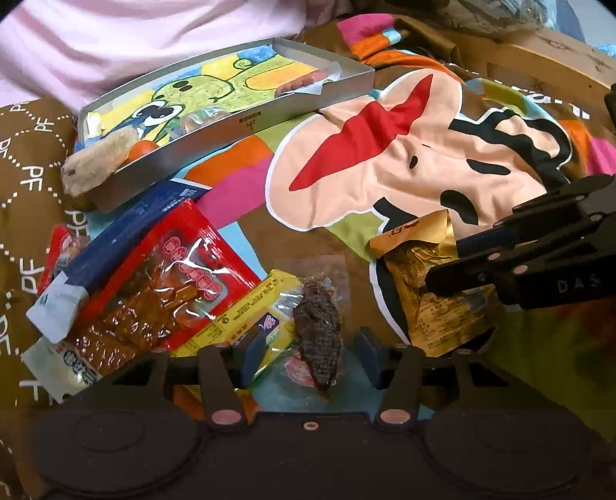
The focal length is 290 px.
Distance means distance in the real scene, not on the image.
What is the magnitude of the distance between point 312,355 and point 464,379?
0.09 metres

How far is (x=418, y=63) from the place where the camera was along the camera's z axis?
333mm

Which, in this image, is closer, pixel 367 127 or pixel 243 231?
pixel 243 231

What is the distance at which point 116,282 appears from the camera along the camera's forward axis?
0.508 ft

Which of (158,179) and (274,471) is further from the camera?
(158,179)

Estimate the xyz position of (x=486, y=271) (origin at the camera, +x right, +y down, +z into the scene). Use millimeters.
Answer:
(92, 3, 132)

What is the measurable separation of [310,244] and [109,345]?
0.17 meters

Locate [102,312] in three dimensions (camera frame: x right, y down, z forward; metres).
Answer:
(-0.132, 0.030, 0.146)

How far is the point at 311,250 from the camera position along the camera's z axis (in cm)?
23.1

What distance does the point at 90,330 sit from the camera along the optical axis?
0.14 metres

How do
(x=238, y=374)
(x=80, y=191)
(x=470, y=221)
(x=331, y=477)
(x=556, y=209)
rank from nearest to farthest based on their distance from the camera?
(x=331, y=477), (x=238, y=374), (x=556, y=209), (x=80, y=191), (x=470, y=221)

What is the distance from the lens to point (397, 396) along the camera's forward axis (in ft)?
0.23

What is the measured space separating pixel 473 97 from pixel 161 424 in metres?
0.40

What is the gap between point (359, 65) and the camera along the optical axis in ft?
1.03

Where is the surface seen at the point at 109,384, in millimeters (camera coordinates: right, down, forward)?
(-57, 33, 61)

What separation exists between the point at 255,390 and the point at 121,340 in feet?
0.29

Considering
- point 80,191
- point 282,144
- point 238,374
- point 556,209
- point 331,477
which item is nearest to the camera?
point 331,477

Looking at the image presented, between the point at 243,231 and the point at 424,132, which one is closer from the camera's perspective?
the point at 243,231

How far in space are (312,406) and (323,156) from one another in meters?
0.22

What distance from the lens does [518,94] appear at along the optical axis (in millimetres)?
256

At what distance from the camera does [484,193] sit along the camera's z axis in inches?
9.00

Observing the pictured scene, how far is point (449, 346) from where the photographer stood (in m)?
0.15

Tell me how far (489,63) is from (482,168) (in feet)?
1.22
